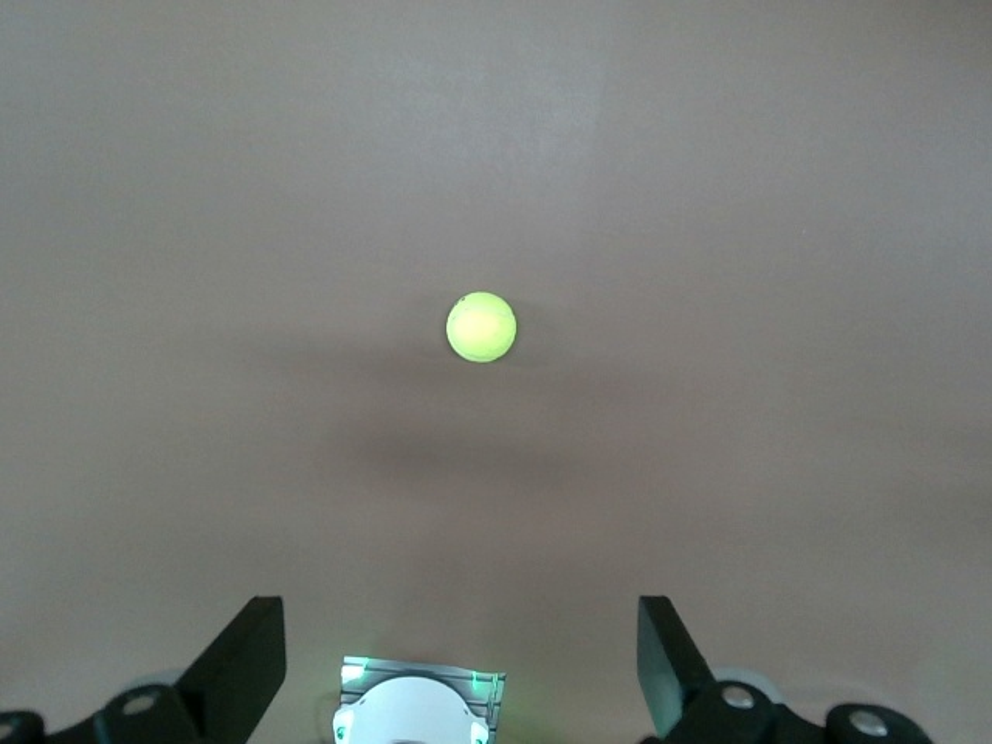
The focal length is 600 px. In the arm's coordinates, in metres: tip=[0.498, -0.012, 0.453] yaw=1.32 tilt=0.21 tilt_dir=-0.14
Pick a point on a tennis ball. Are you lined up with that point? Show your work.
Tennis ball: pixel (481, 318)
Spot straight below the gripper: (478, 316)
Offset right in the picture: about 0.002 m
Offset up in the picture: about -0.003 m
Picture right, in the arm's axes = (cos(yaw), sin(yaw)) = (cos(1.32), sin(1.32)) = (0.248, 0.969)
Picture up, in the arm's axes = (-sin(yaw), cos(yaw)) = (-0.969, 0.248)
Move = offset right * picture right + offset up * picture up = 0.002 * (0.248, 0.969) + (-0.003) * (-0.969, 0.248) = (0.003, 0.001) m
Target = tip + move = (0.498, -0.012) + (0.003, 0.001) = (0.501, -0.011) m
Length of the move = sqrt(0.003^2 + 0.001^2) = 0.003 m
Lined up (within 0.02 m)? 0.003 < 0.02, so yes
